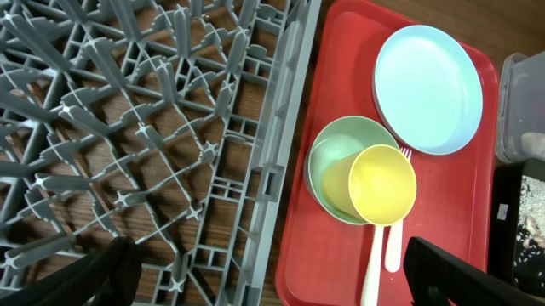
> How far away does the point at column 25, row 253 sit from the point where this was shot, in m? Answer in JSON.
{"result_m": 0.215}
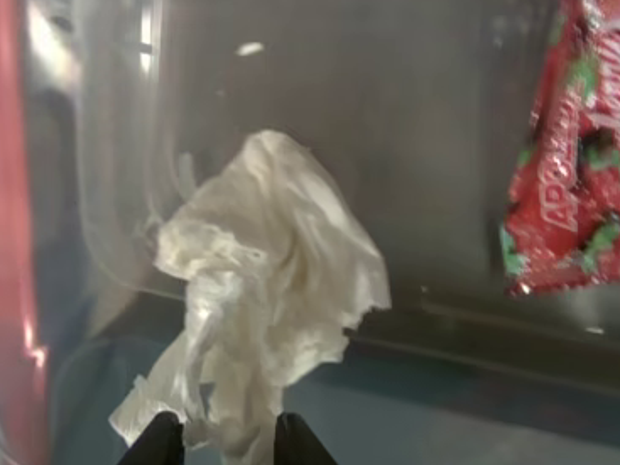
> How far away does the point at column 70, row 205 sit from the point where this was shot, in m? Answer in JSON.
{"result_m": 0.158}
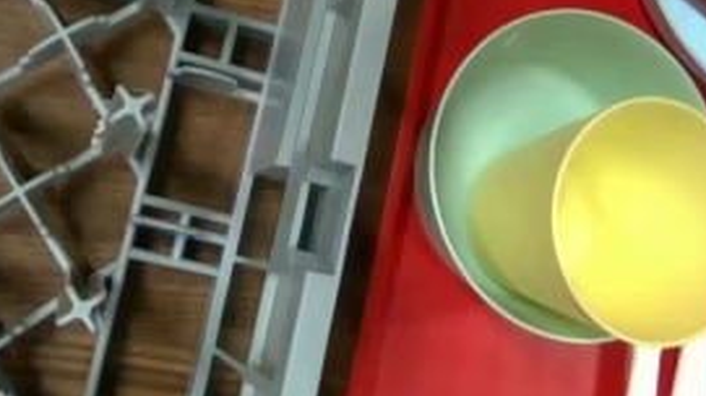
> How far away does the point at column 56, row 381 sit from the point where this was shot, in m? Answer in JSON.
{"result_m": 0.289}
